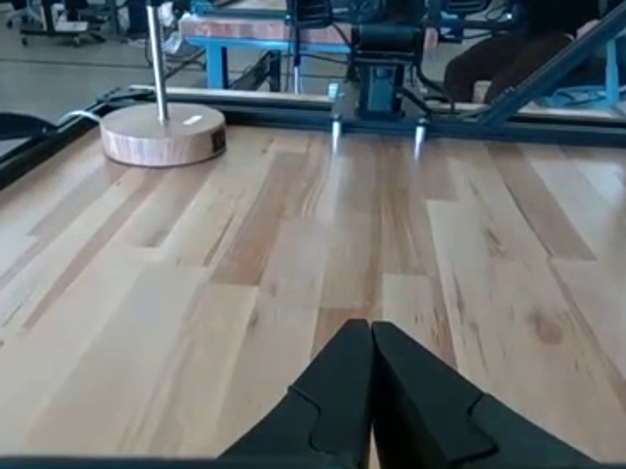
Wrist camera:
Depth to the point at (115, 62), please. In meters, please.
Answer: 5.185m
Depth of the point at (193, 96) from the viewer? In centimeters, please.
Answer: 81.4cm
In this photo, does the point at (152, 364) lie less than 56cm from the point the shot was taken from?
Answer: Yep
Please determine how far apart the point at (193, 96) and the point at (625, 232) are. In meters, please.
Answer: 0.593m
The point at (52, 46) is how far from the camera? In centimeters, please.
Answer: 549.7cm
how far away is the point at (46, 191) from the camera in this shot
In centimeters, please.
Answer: 54.2cm
